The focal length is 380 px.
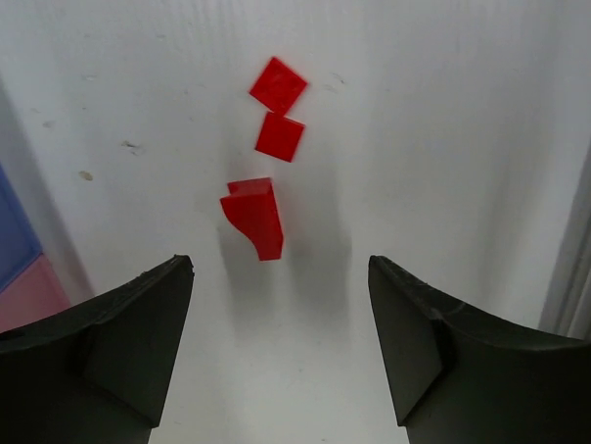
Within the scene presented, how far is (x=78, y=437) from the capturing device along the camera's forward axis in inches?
2.96

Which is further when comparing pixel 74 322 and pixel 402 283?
pixel 402 283

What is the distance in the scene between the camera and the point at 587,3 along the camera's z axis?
0.123 m

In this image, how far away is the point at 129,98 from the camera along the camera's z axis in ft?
0.481

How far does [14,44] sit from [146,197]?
0.237 feet

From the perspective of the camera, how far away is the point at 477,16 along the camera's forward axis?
0.414 feet

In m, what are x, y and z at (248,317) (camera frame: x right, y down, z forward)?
(-0.025, 0.050, 0.201)

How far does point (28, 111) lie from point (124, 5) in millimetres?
61

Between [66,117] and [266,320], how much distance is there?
131 mm

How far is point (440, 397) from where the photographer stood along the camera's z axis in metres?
0.079

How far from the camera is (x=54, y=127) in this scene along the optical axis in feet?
0.506

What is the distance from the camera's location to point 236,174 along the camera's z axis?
160 millimetres

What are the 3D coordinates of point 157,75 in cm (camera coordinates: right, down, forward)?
(-5.2, -5.4, 14.2)

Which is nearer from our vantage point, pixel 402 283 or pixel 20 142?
pixel 402 283

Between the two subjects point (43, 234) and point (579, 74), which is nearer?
point (579, 74)

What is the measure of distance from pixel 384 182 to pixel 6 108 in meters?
0.156

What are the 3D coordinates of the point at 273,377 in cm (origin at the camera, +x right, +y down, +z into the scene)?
(-1.3, 9.2, 22.6)

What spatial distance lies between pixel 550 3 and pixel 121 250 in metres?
0.196

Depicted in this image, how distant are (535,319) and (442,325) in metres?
0.145

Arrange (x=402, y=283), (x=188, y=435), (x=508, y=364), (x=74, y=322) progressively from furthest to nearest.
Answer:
(x=188, y=435), (x=402, y=283), (x=74, y=322), (x=508, y=364)

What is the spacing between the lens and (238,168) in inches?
6.25

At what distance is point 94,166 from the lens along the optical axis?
162 mm

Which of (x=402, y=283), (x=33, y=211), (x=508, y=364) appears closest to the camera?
(x=508, y=364)
